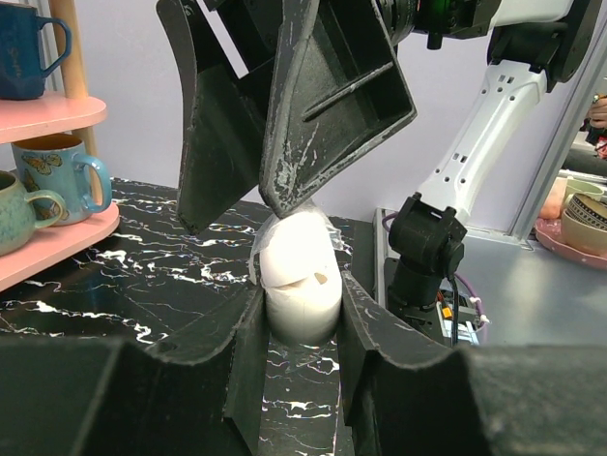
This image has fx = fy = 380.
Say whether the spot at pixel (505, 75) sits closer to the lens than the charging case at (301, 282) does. No.
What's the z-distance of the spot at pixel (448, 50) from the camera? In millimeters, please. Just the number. 674
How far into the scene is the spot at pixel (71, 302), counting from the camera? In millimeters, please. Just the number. 457
